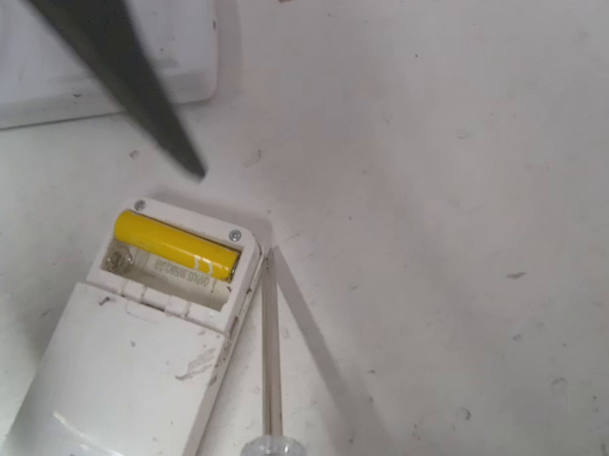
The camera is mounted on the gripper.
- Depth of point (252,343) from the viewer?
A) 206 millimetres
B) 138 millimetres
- B) 138 millimetres
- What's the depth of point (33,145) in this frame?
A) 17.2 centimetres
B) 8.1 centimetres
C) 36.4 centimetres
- A) 17.2 centimetres
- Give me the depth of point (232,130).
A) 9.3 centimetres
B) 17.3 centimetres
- B) 17.3 centimetres
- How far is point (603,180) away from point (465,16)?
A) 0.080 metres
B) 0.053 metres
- A) 0.080 metres
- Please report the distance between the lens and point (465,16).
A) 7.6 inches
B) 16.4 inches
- A) 7.6 inches
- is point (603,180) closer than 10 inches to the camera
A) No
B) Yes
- B) Yes
